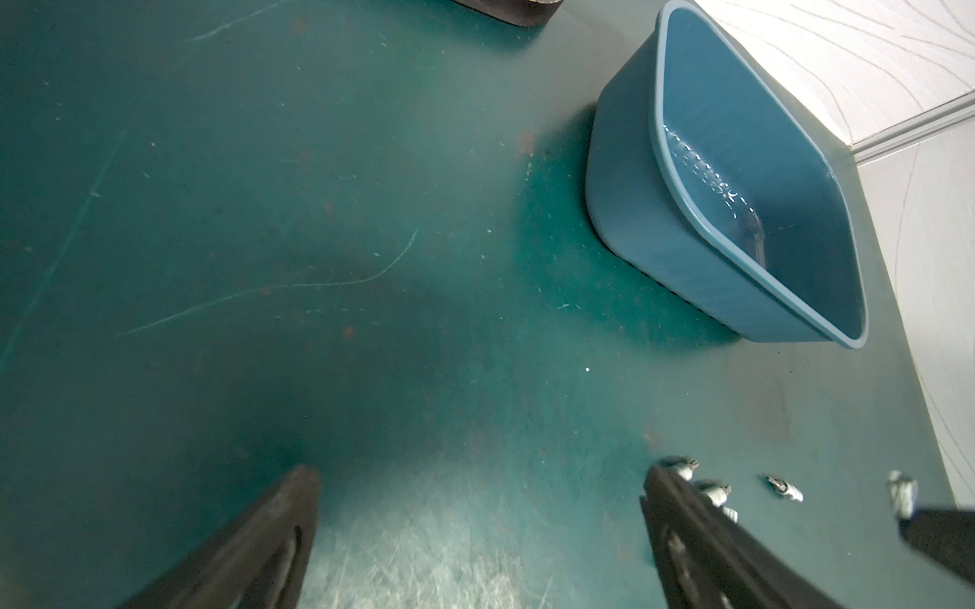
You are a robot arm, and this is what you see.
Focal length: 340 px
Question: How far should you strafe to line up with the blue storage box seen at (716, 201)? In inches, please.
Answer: 8.0 in right

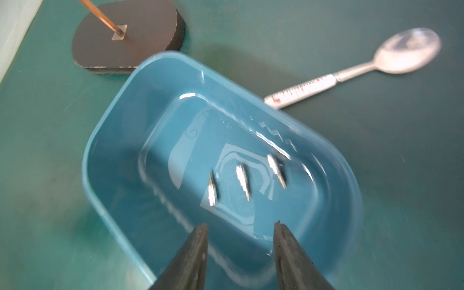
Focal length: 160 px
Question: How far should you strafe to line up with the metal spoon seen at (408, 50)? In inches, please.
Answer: 7.2 in right

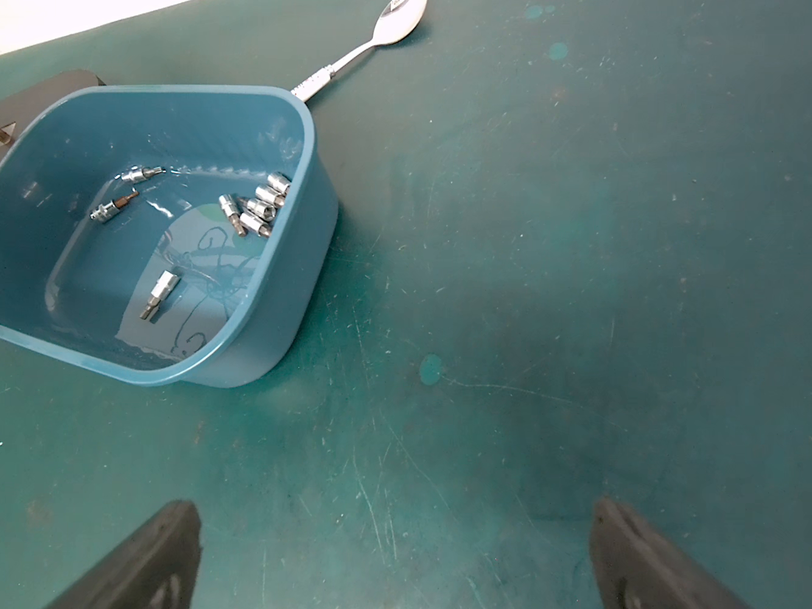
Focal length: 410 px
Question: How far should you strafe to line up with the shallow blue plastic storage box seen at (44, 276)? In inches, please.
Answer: 10.0 in left

